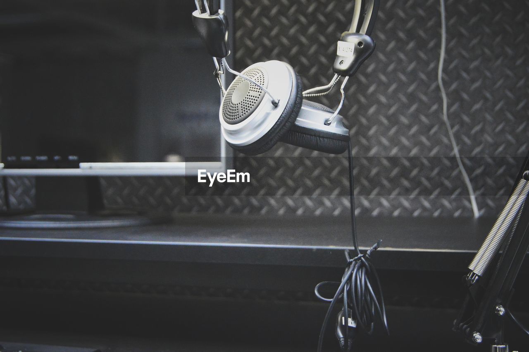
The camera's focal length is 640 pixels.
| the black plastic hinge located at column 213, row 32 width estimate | 2.4 cm |
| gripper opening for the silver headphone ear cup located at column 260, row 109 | 7.7 cm |
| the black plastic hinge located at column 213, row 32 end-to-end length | 4.3 cm |
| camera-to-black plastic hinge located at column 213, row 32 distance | 51.5 cm |
